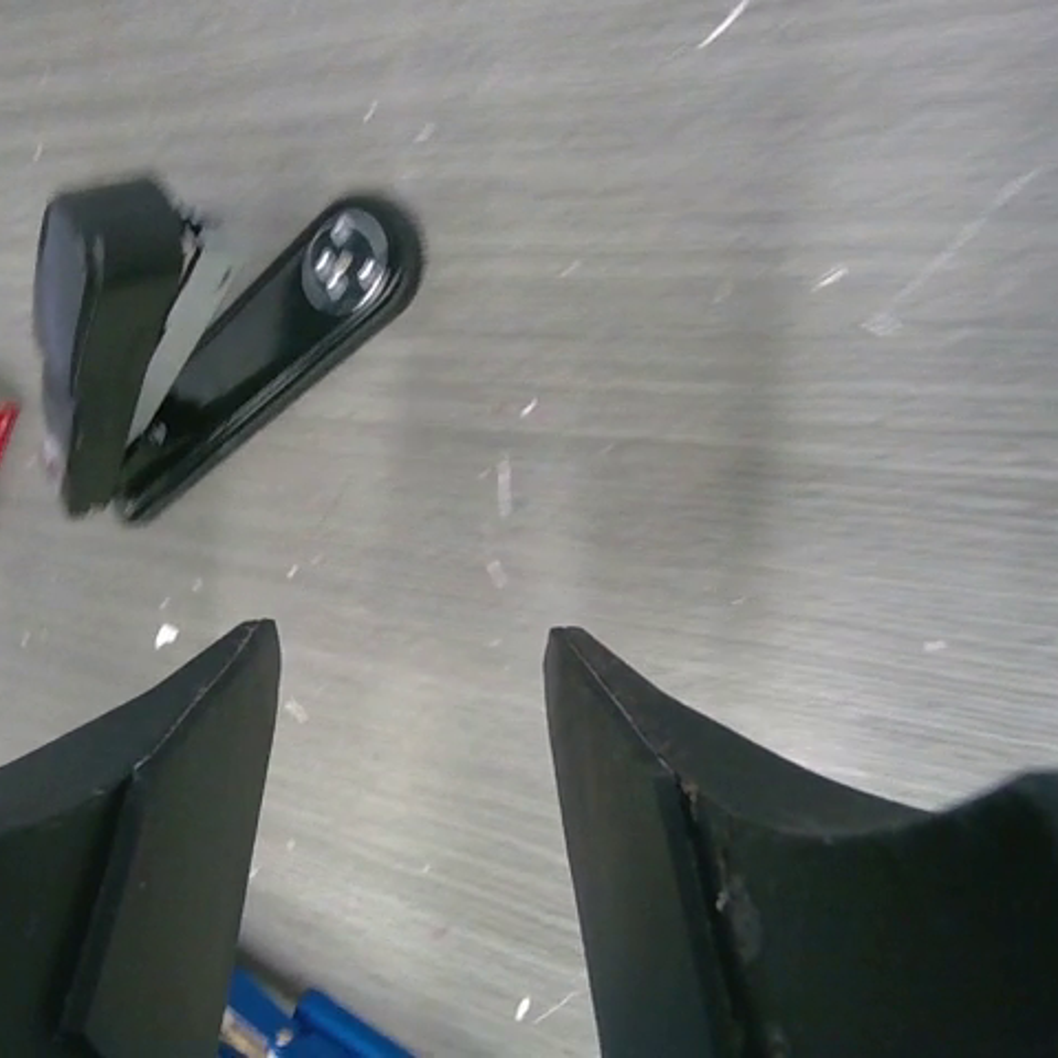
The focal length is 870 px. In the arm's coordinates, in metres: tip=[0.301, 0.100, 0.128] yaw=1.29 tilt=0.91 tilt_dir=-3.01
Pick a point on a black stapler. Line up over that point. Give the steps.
Black stapler: at (157, 386)
Spot straight below the gripper: (601, 574)
Offset right in the image ≈ -0.122 m
Offset up in the image ≈ 0.056 m
Image right, in the arm's axes = (cos(yaw), sin(yaw)) = (cos(1.29), sin(1.29)) = (0.277, 0.961)
Image up, in the arm's axes = (-sin(yaw), cos(yaw)) = (-0.961, 0.277)
Move = offset right · image right + offset up · image up = -0.122 · (0.277, 0.961) + 0.056 · (-0.961, 0.277) = (-0.088, -0.102) m
Goal = tip + move = (0.301, 0.100) + (-0.088, -0.102) = (0.213, -0.002) m
Length of the move = √((-0.088)² + (-0.102)²) = 0.135 m
Lined up to begin with (within 0.02 m)? 0.135 ≥ 0.02, so no
